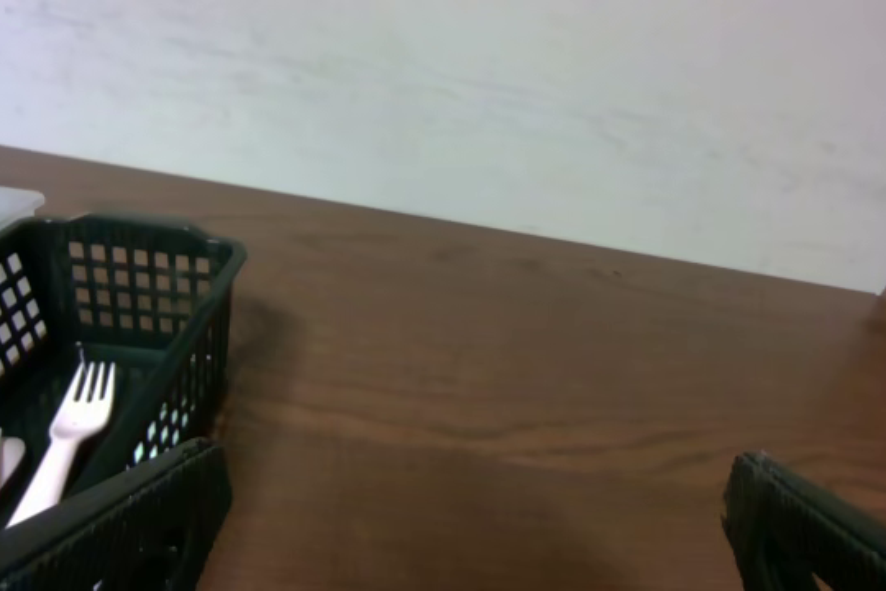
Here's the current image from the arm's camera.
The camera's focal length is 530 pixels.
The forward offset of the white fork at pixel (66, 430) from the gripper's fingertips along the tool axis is 14.5 centimetres.
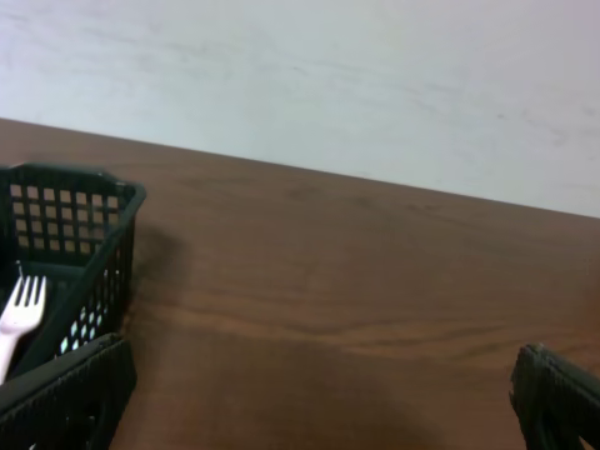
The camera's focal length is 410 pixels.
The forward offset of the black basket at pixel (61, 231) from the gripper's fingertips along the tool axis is 22.3 centimetres.
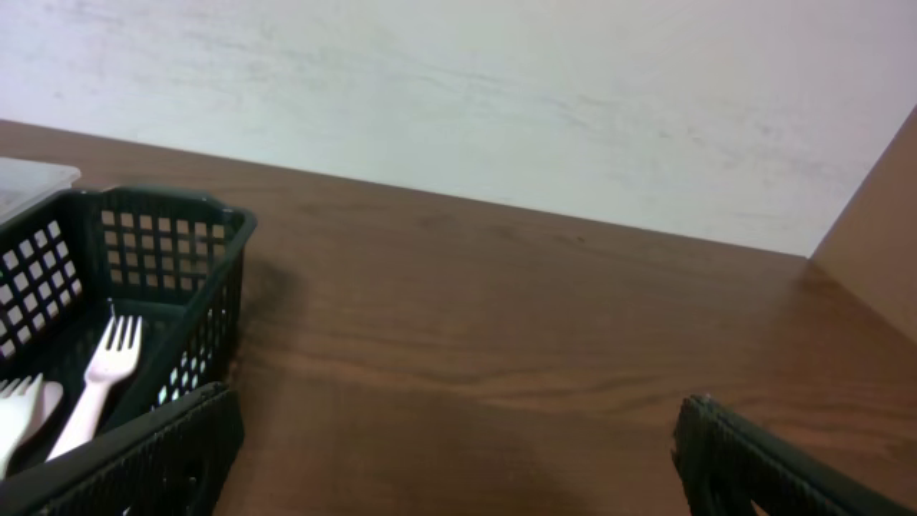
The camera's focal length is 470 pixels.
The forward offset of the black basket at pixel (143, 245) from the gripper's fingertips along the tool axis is 22.9 centimetres.
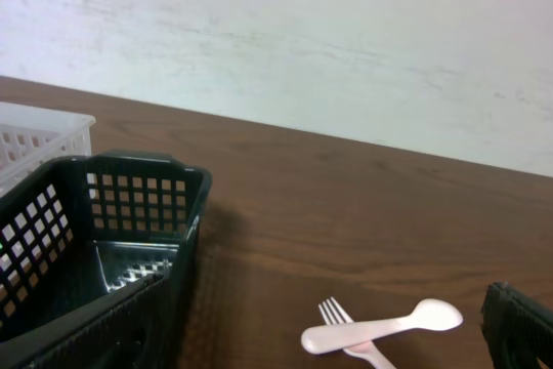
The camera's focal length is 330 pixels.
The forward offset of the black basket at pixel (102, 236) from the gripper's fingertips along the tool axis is 18.9 centimetres.
